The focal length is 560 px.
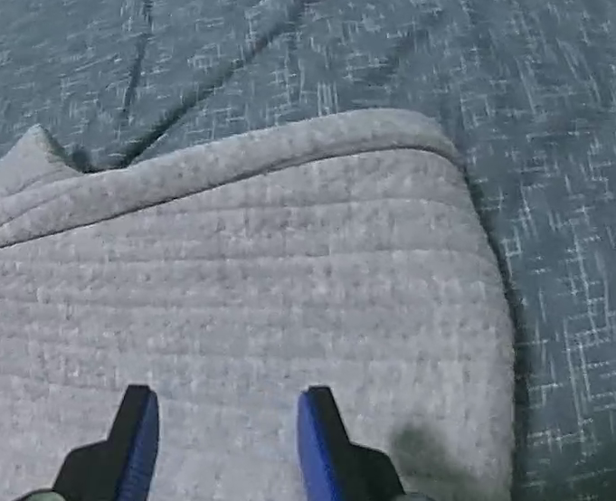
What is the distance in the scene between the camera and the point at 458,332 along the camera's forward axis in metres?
0.170

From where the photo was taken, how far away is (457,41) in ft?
0.900

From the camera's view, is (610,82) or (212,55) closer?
(610,82)

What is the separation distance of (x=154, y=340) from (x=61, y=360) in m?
0.046

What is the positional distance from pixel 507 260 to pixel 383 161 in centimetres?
7.0

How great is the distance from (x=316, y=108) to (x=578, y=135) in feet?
0.435

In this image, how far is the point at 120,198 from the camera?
21.1cm

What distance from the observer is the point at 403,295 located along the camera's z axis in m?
0.179

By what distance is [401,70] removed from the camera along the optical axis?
10.87 inches

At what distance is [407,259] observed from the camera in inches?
7.16

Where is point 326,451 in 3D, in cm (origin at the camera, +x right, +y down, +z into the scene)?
(0.4, 3.7, 9.7)

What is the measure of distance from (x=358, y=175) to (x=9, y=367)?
0.169 metres

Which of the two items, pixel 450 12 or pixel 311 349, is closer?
pixel 311 349

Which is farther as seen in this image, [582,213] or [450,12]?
[450,12]

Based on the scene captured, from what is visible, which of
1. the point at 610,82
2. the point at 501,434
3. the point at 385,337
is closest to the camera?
the point at 501,434

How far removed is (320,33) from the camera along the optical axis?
301mm

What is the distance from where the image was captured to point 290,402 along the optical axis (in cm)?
18.5

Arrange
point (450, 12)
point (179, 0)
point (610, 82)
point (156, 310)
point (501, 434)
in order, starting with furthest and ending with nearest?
point (179, 0), point (450, 12), point (610, 82), point (156, 310), point (501, 434)

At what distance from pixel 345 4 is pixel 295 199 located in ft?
0.560

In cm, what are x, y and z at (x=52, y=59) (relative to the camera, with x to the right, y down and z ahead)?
(-18.3, -14.3, 35.9)

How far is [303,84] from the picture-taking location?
0.945 ft

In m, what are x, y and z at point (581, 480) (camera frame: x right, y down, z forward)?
(0.099, 0.079, 0.166)

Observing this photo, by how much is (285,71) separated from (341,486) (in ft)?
0.819
